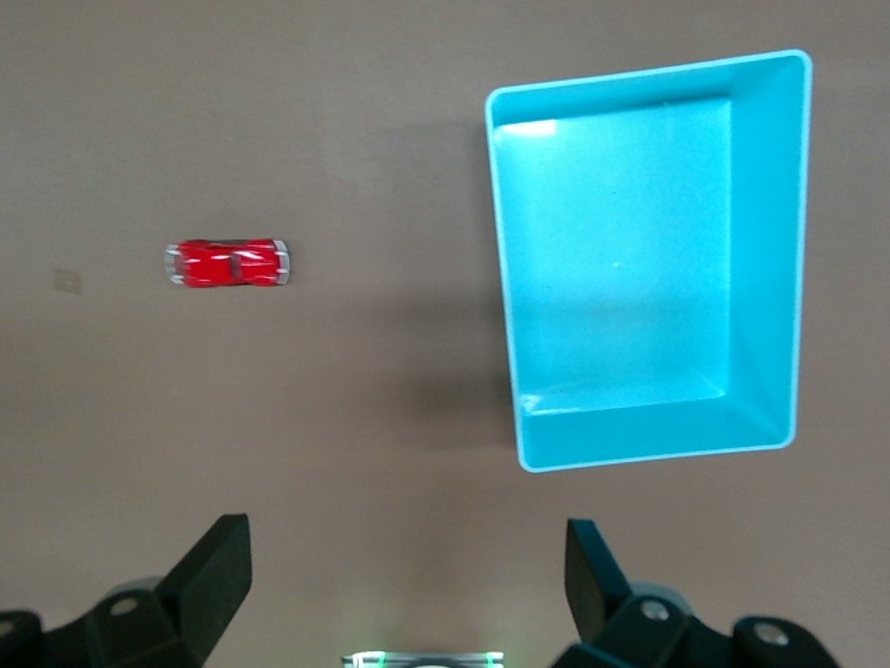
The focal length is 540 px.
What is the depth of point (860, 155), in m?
0.499
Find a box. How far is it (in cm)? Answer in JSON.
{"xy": [619, 251], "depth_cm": 52.6}
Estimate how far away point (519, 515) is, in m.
0.599
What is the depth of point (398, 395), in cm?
56.8
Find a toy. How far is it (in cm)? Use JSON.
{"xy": [230, 263], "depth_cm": 49.6}
